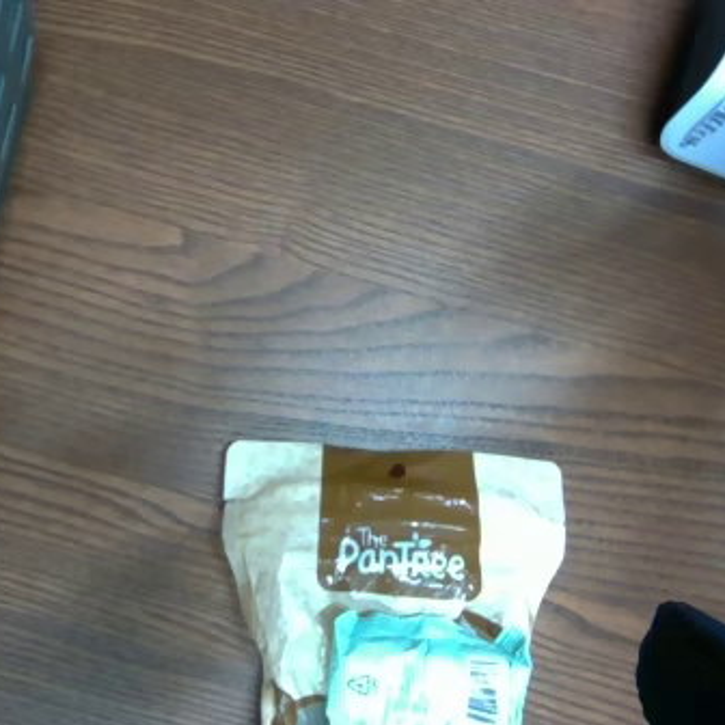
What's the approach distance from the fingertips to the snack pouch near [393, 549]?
16.5 centimetres
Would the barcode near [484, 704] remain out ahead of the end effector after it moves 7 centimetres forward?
yes
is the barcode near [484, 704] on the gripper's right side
yes
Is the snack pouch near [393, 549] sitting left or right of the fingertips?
right
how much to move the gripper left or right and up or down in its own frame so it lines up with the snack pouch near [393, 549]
right by 4.7 centimetres; down by 11.8 centimetres
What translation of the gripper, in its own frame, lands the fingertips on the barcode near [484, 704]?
right by 7.8 centimetres; down by 15.4 centimetres; forward by 11.7 centimetres
